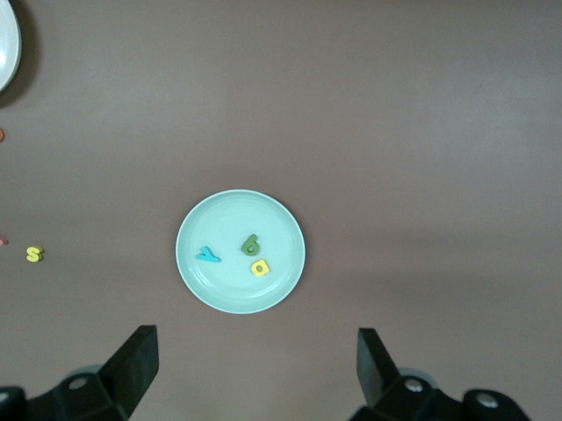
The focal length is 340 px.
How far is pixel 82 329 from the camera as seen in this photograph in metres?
0.57

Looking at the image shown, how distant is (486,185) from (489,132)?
3.16 inches

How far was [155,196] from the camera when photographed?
0.53 m

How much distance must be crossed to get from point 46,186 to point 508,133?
72.1 cm

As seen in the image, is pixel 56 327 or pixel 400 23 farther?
pixel 56 327

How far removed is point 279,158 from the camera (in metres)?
0.52

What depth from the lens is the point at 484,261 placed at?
1.794ft

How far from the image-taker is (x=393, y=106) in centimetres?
50.6

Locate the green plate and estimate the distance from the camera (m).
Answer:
(281, 220), 0.529 m

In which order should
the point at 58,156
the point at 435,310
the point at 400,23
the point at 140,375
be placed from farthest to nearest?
the point at 435,310
the point at 58,156
the point at 400,23
the point at 140,375

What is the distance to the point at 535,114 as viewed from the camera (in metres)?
0.51

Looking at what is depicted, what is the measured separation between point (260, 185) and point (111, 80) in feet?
0.89

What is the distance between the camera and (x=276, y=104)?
0.51m

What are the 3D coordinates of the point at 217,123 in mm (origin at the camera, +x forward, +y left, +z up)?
(512, 99, 134)

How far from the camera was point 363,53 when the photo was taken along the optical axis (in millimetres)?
493

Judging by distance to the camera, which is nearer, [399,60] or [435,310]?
[399,60]

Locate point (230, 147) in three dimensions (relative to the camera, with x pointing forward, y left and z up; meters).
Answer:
(0.519, 0.080, 0.098)

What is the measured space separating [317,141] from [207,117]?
16.9cm
